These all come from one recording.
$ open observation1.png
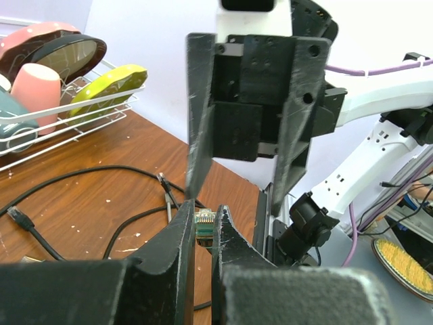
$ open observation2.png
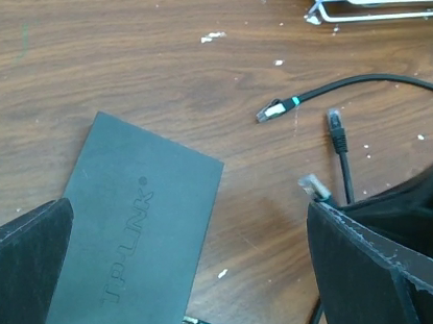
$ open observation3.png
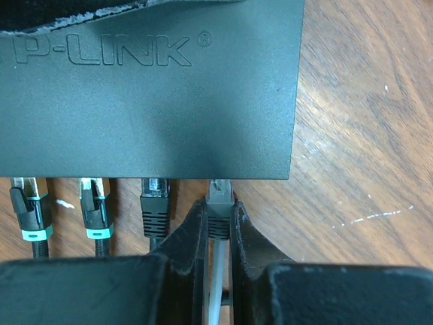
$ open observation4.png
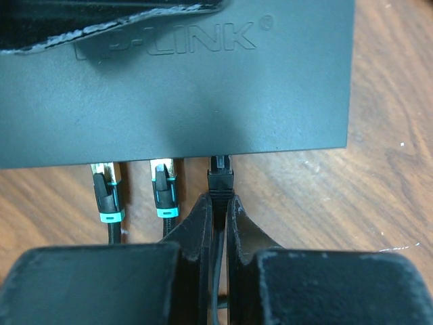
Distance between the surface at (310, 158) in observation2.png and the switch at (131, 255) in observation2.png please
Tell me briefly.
Around 18.9 centimeters.

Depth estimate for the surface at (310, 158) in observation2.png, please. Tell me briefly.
Estimated at 37.1 centimeters.

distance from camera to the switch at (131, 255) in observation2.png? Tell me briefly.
It's about 26.1 centimeters away.

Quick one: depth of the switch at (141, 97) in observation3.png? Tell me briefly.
About 11.4 centimeters.

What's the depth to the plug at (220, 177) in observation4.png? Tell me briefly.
Around 13.2 centimeters.

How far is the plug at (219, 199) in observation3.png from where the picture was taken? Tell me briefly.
About 13.2 centimeters.

